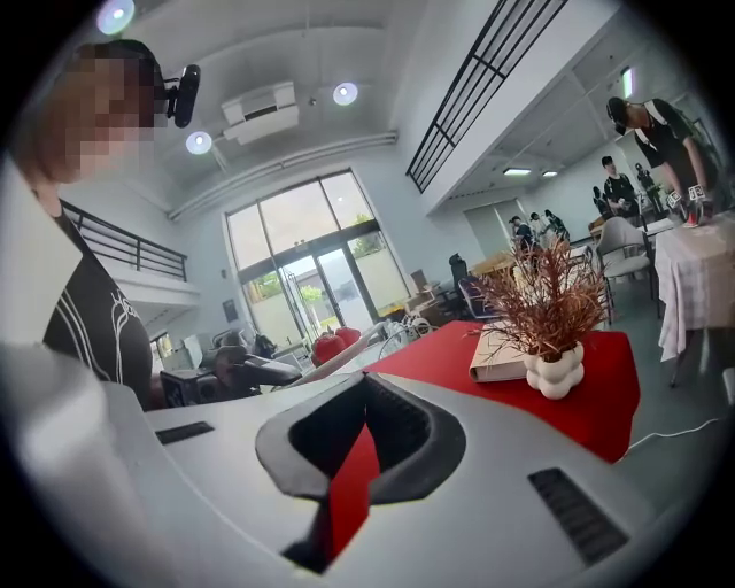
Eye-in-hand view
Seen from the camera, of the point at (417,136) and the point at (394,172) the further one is the point at (394,172).
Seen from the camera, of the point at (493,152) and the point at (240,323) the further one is the point at (240,323).
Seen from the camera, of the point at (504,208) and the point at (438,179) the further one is the point at (504,208).
